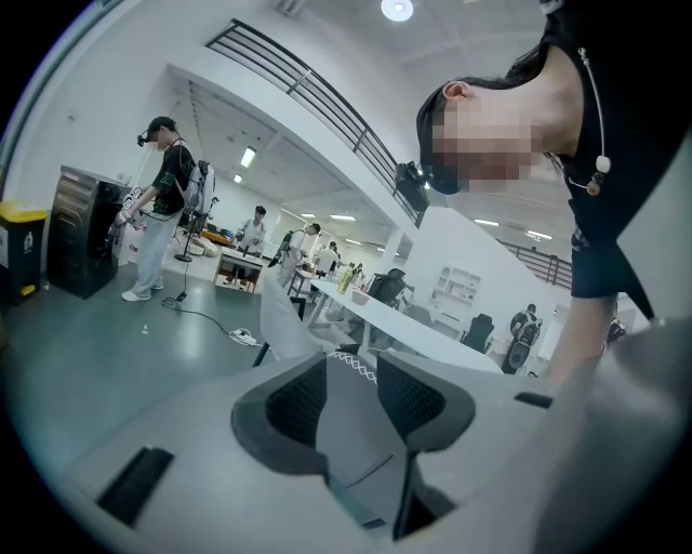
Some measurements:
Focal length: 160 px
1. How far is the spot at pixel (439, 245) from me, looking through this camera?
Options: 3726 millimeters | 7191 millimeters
3726 millimeters
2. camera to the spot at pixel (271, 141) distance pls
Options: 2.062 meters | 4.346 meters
2.062 meters
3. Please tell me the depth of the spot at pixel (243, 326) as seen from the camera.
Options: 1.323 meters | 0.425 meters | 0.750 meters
1.323 meters
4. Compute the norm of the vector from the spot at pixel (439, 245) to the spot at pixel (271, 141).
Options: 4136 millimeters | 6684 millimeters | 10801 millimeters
4136 millimeters
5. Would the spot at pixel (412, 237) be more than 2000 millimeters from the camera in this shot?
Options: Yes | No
Yes
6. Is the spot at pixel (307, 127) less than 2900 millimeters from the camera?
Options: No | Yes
Yes
